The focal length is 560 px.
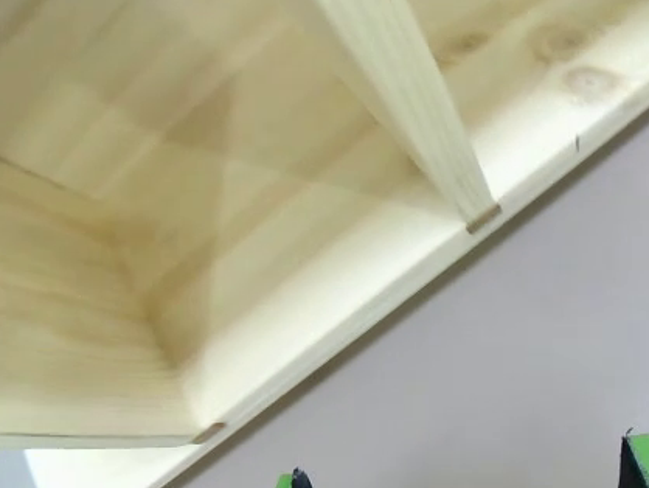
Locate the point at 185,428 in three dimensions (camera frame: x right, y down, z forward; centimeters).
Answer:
(-7.7, 9.8, 28.7)

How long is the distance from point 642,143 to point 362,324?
0.20 meters

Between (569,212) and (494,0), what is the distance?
13.1 cm

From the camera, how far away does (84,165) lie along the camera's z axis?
345 millimetres

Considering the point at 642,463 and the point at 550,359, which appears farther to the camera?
the point at 550,359

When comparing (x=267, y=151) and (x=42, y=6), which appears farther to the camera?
(x=267, y=151)

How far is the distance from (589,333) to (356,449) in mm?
155

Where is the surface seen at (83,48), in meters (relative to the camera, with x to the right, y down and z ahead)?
(-0.136, -0.111, 0.283)

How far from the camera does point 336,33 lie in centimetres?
14.1

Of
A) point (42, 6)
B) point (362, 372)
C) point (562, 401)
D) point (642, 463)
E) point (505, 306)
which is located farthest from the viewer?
point (362, 372)

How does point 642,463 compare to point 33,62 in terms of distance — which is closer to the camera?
point 642,463

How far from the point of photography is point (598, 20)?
260 millimetres

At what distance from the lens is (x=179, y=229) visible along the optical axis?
337 millimetres

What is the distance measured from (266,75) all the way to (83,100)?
0.371ft

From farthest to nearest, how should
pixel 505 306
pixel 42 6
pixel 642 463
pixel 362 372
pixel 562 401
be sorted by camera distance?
pixel 362 372 > pixel 505 306 > pixel 562 401 > pixel 42 6 > pixel 642 463

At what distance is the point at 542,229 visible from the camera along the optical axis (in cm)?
31.4

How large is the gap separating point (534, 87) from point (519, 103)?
0.01m

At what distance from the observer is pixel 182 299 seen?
0.32 metres

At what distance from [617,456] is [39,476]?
0.40m

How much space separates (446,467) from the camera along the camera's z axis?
0.30m

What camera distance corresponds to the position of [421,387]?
0.32 meters

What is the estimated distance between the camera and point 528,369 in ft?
0.97

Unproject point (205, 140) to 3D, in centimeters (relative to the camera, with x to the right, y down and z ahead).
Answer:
(-7.5, -6.5, 34.6)
